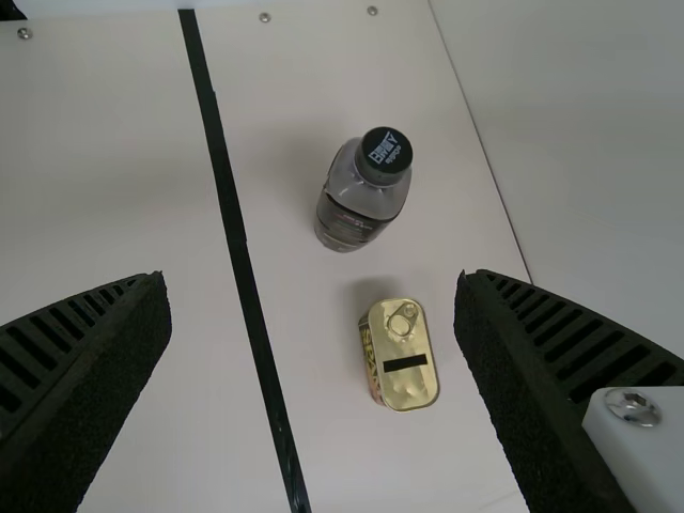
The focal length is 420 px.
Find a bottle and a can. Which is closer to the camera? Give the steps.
Bottle: pixel (364, 192), depth ≈ 32.1 cm
Can: pixel (395, 337), depth ≈ 38.6 cm
Depths: 32.1 < 38.6
Closer: bottle
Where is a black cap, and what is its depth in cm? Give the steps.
Position in the image: (383, 157)
Edge pixels: (371, 182), (396, 131)
Size in pixels = √((396 - 371)² + (182 - 131)²) = 57 px
Real size ≈ 4.2 cm
Distance = focal length · real size / size in pixels = 420 · 4.2 / 57 = 30.9 cm
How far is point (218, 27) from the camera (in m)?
0.49
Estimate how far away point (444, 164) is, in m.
0.50
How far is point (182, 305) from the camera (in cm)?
40.1
